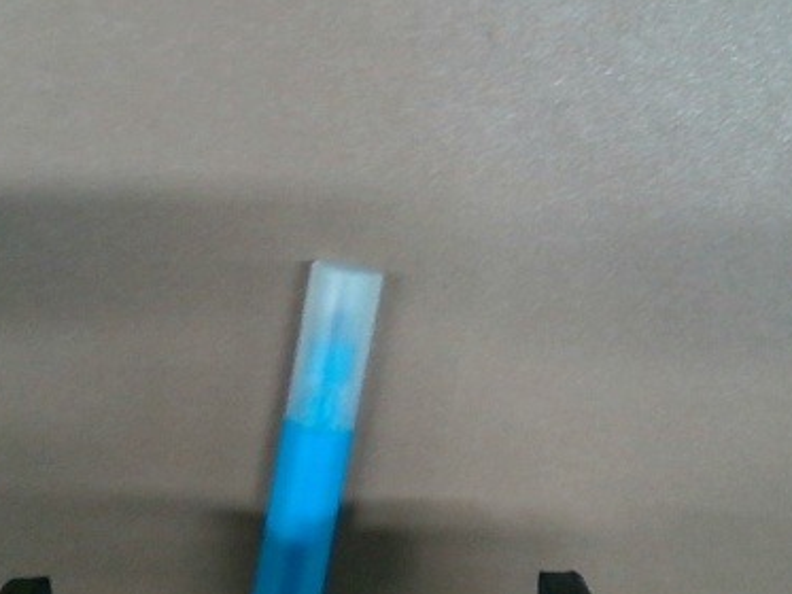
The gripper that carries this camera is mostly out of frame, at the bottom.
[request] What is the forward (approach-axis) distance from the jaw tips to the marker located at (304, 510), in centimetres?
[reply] 1.5 cm
